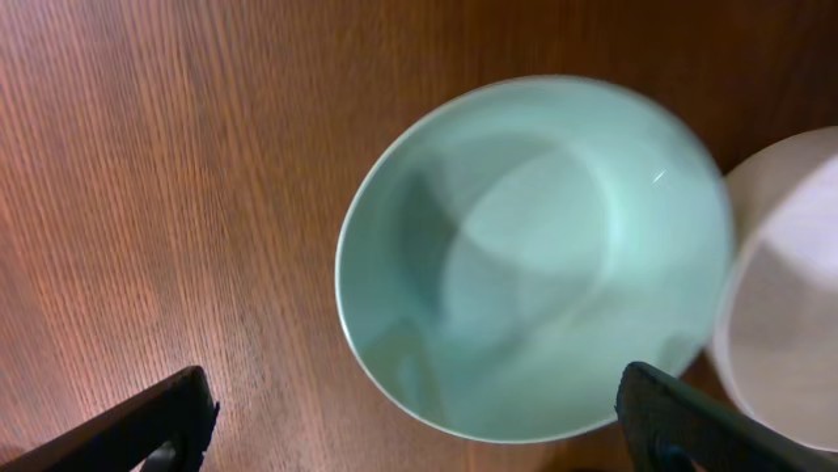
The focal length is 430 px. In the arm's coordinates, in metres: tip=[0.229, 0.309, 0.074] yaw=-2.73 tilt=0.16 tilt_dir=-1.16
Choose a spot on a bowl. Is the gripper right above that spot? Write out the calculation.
Bowl: pixel (775, 338)
Spot straight below the gripper: (418, 259)
Offset right in the picture ≈ 0.160 m
Offset up in the picture ≈ -0.036 m
Picture right, in the arm's axes = (cos(yaw), sin(yaw)) = (cos(-2.73), sin(-2.73)) = (-0.916, -0.400)
Picture up, in the arm's axes = (-sin(yaw), cos(yaw)) = (0.400, -0.916)
Move = offset right * picture right + offset up * picture up = 0.160 * (-0.916, -0.400) + (-0.036) * (0.400, -0.916) = (-0.161, -0.031) m
Goal = tip + move = (0.229, 0.309) + (-0.161, -0.031) = (0.068, 0.278) m
Length of the move = sqrt((-0.161)^2 + (-0.031)^2) = 0.164 m
Lined up (within 0.02 m)? 0.164 >= 0.02, so no
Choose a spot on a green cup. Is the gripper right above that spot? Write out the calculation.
Green cup: pixel (530, 266)
Spot straight below the gripper: (418, 259)
Offset right in the picture ≈ 0.048 m
Offset up in the picture ≈ -0.003 m
Picture right, in the arm's axes = (cos(yaw), sin(yaw)) = (cos(-2.73), sin(-2.73)) = (-0.916, -0.400)
Picture up, in the arm's axes = (-sin(yaw), cos(yaw)) = (0.400, -0.916)
Move = offset right * picture right + offset up * picture up = 0.048 * (-0.916, -0.400) + (-0.003) * (0.400, -0.916) = (-0.045, -0.016) m
Goal = tip + move = (0.229, 0.309) + (-0.045, -0.016) = (0.184, 0.293) m
Length of the move = sqrt((-0.045)^2 + (-0.016)^2) = 0.048 m
Lined up (within 0.02 m)? 0.048 >= 0.02, so no
